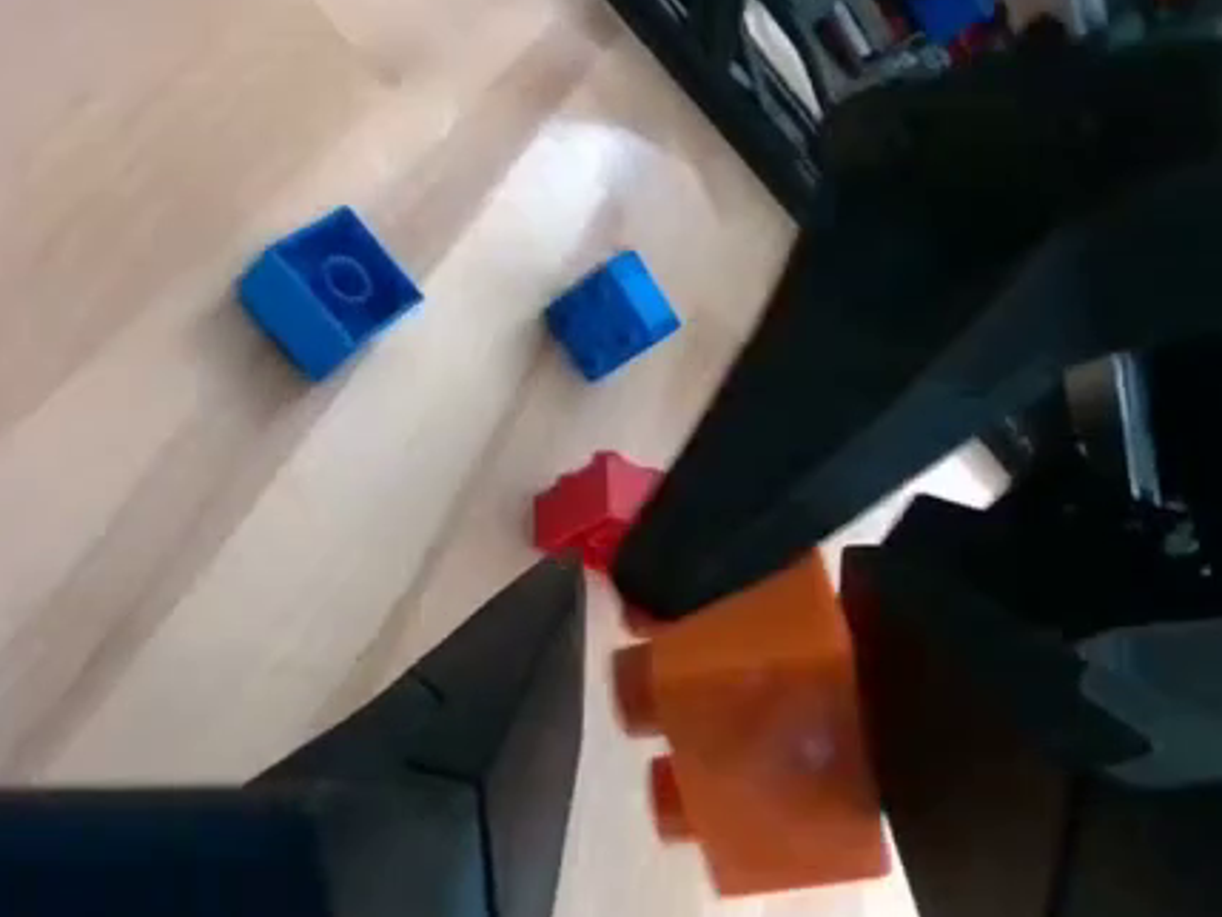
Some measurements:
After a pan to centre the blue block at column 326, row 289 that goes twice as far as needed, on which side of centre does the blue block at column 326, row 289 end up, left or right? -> right
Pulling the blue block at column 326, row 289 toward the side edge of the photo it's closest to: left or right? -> left
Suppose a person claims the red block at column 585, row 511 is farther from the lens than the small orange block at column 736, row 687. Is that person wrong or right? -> right
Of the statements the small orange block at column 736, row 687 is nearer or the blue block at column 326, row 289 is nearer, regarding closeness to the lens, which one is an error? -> the blue block is nearer
